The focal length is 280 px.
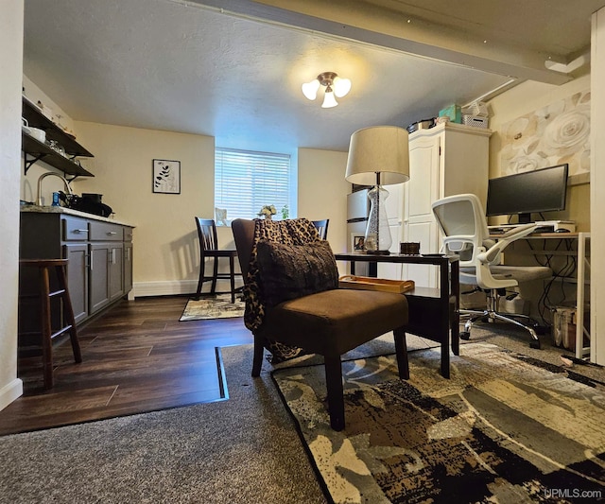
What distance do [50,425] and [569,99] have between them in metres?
3.81

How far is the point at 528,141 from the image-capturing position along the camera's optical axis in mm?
2539

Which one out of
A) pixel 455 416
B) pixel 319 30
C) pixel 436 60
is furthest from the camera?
pixel 436 60

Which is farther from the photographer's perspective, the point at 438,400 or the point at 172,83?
the point at 172,83

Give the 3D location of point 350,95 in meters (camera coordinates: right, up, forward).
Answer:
(0.47, 1.56, 2.78)

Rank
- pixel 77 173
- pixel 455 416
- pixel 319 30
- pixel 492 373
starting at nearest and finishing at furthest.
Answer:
pixel 455 416
pixel 492 373
pixel 319 30
pixel 77 173

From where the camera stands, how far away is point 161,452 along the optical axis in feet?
2.92

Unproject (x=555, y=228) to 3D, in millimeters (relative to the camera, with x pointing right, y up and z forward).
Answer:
(1906, 178, 2109)

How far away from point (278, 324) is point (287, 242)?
0.48m

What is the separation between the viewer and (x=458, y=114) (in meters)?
2.83

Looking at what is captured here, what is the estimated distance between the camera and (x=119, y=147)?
3525 millimetres

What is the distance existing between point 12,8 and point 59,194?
1740mm

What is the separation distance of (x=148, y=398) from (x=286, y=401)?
24.0 inches

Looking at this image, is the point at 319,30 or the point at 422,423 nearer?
the point at 422,423

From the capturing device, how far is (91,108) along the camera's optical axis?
306 centimetres

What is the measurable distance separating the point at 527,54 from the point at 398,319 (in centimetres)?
238

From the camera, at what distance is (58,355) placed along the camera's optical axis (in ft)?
5.60

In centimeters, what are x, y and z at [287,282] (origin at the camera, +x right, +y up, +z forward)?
(-6, -13, 124)

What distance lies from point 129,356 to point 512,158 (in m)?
3.57

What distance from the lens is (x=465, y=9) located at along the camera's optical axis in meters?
1.77

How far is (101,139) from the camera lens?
3.46 metres

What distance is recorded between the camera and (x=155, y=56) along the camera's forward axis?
2197 millimetres

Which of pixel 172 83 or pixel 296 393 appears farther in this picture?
pixel 172 83
